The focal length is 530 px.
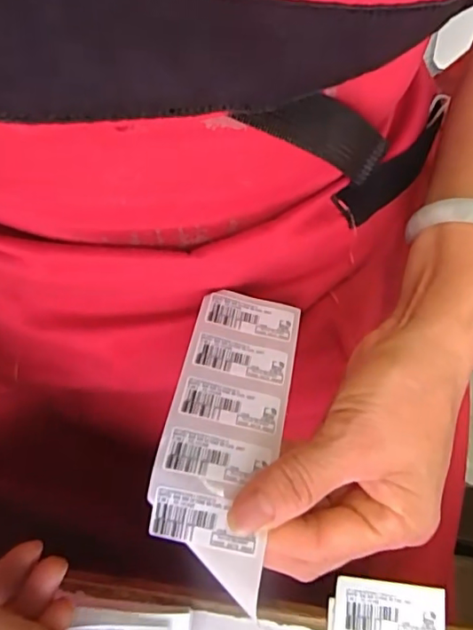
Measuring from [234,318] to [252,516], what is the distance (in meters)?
0.101

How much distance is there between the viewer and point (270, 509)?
0.208m

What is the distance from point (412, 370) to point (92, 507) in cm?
26.7

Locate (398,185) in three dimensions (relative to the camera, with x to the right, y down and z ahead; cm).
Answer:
(9.6, -7.7, 31.4)

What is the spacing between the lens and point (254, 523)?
207mm

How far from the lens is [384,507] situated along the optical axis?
217 millimetres

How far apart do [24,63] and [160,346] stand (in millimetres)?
151

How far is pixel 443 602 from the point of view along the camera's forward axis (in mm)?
252

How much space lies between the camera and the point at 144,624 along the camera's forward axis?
0.777 feet

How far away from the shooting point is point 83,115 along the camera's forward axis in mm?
180

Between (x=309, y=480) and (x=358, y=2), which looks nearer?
(x=358, y=2)

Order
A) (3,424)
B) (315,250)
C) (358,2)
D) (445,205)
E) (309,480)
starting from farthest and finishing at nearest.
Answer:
(3,424)
(315,250)
(445,205)
(309,480)
(358,2)

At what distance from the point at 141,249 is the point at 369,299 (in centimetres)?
15.0

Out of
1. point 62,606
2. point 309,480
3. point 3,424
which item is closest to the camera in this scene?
point 309,480

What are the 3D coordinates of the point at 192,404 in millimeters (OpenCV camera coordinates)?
(-20, 40, 241)

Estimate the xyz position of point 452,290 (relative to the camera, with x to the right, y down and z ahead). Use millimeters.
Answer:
(96, -11, 235)

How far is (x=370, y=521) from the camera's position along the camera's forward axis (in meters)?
0.216

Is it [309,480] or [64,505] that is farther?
[64,505]

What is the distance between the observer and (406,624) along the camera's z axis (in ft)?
0.823

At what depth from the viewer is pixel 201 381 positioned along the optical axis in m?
0.249

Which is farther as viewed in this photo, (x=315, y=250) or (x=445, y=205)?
(x=315, y=250)

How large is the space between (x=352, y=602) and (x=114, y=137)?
0.770 feet

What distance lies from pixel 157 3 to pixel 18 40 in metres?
0.044
